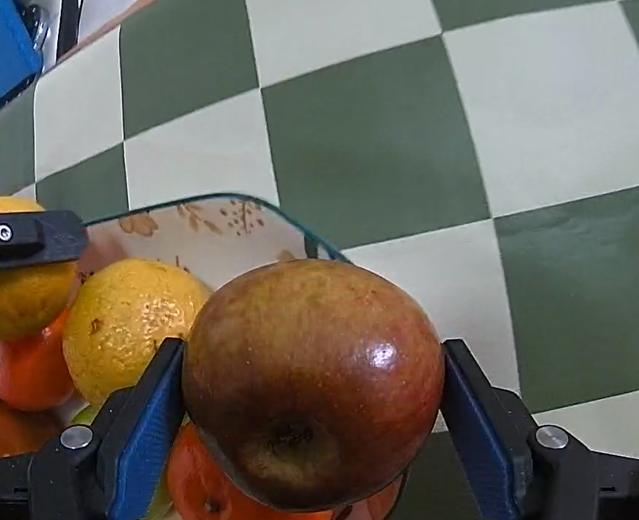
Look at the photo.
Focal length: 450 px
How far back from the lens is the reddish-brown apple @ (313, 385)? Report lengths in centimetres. 8.8cm
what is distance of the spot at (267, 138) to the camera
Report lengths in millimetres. 185mm
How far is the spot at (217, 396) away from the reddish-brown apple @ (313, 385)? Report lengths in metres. 0.022m
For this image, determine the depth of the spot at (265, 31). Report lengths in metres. 0.184m
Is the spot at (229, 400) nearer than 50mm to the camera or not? nope
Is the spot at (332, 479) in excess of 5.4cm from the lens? yep
